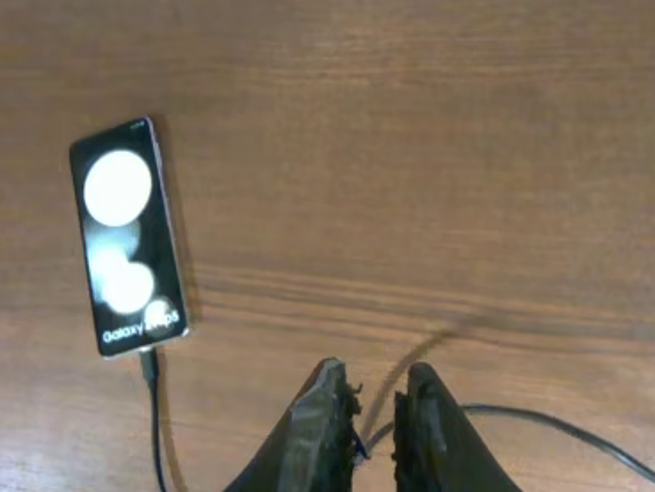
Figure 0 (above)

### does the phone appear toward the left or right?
left

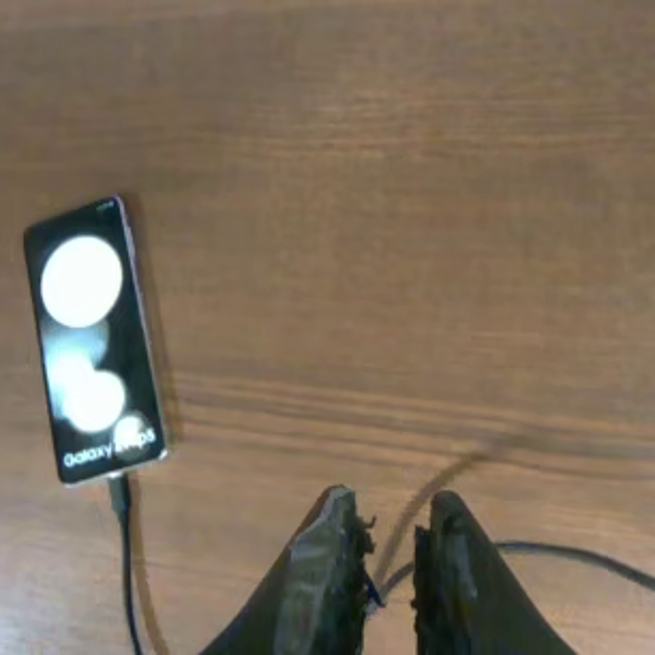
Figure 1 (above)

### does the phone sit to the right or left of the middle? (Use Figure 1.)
left

